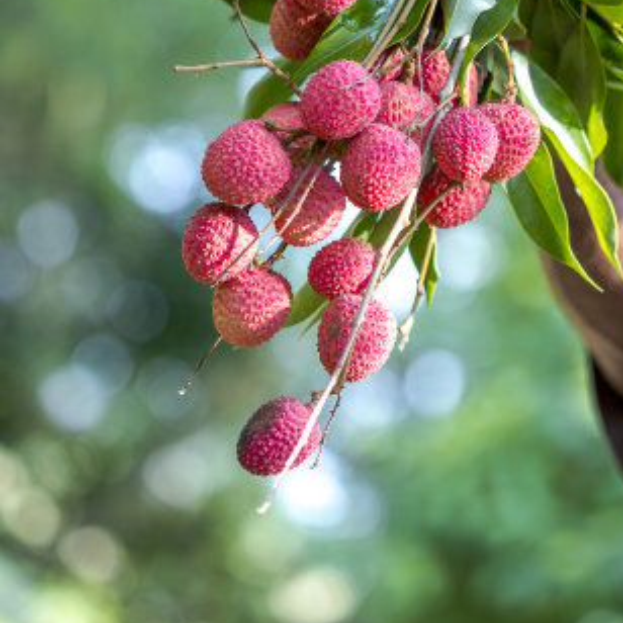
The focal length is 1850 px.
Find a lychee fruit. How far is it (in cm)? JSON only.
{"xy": [245, 164], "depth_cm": 67.3}
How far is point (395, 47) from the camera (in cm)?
74.5
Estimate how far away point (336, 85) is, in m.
0.673
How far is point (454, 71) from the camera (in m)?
0.733
